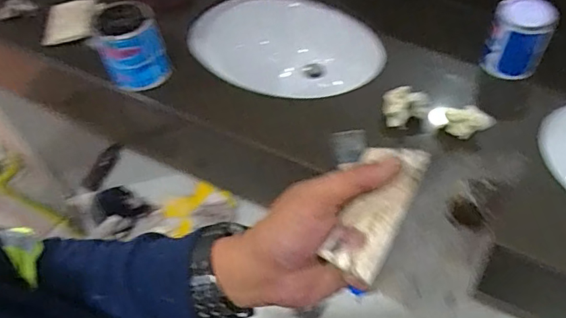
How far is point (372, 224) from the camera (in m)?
0.292
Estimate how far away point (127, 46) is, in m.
0.859
